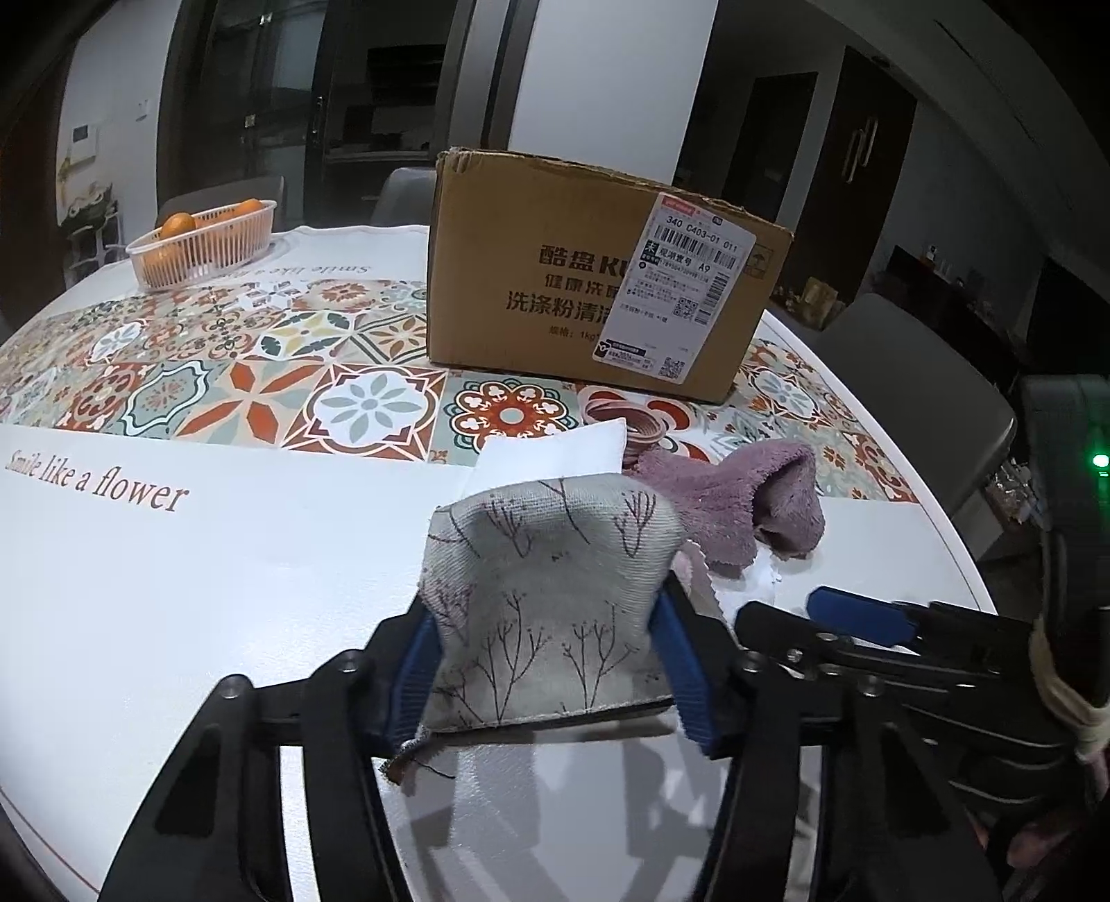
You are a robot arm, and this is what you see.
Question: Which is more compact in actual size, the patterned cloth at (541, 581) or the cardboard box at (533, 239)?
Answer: patterned cloth

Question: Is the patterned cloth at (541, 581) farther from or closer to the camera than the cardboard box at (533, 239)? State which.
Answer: closer

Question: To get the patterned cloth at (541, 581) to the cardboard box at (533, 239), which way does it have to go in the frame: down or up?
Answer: up

